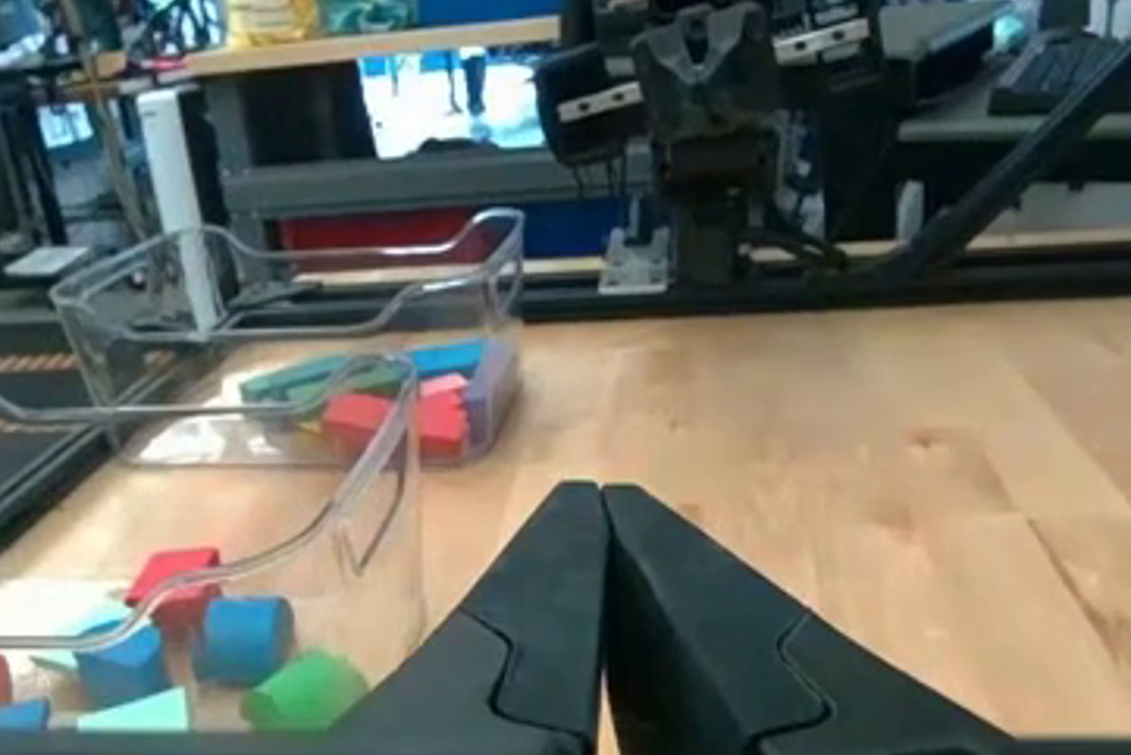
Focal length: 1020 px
1. Could a parallel gripper set to 0.5 inches close around the small blue block at (252,624)? Return a boolean.
False
2. How far away from the viewer does the small blue block at (252,624) sit? Report lengths in inches. Use a full sentence.
Relative to the camera, the small blue block at (252,624) sits at a depth of 11.8 inches.
